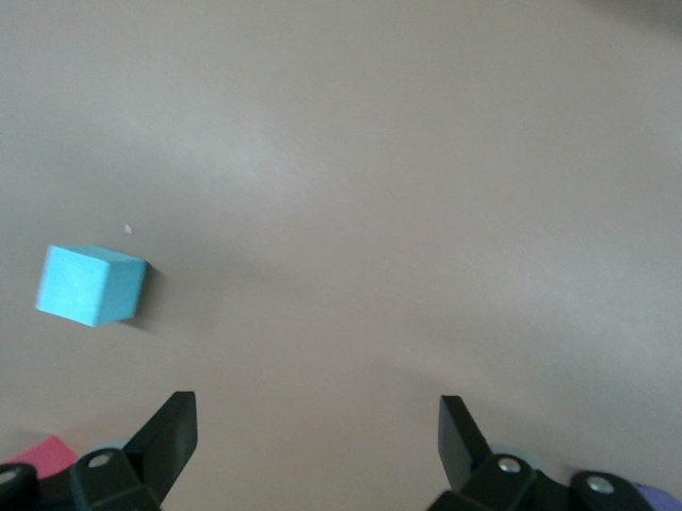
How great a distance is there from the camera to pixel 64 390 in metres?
0.439

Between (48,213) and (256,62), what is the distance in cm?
27.0

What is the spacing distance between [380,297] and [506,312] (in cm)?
12.0

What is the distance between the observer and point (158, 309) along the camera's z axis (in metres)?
0.425

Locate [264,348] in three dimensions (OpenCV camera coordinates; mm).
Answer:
(-80, 89, 416)

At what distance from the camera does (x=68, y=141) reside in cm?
42.6

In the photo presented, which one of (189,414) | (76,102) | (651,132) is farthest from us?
(76,102)

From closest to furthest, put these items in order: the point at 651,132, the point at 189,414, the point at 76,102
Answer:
the point at 189,414 → the point at 651,132 → the point at 76,102

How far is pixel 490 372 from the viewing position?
0.396m

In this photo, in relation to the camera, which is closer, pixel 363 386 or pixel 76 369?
pixel 363 386

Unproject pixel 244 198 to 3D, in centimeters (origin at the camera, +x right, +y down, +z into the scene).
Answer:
(-9.9, -6.1, 41.1)

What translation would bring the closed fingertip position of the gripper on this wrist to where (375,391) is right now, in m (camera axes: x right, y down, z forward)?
(0.041, 0.067, 0.243)

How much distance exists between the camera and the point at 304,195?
40.6cm

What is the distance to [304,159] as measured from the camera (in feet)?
1.326

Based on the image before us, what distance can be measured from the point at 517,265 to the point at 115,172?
41.2 centimetres

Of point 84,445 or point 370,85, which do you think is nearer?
point 370,85

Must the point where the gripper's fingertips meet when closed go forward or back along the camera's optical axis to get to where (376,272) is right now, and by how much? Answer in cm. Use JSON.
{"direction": "forward", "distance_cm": 23.8}

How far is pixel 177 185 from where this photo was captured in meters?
0.417

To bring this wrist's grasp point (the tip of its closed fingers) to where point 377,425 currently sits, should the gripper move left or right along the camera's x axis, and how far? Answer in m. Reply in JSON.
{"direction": "right", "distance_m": 0.044}

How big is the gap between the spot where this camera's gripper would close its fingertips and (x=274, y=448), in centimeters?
29.3

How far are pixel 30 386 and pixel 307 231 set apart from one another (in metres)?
0.347

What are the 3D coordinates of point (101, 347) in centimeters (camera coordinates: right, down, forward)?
(-25.6, 9.3, 43.3)

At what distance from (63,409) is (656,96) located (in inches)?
26.23

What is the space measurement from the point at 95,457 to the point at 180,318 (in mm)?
336

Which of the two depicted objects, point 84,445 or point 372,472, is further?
point 84,445

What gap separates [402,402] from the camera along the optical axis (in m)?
0.406

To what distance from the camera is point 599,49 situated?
375 mm
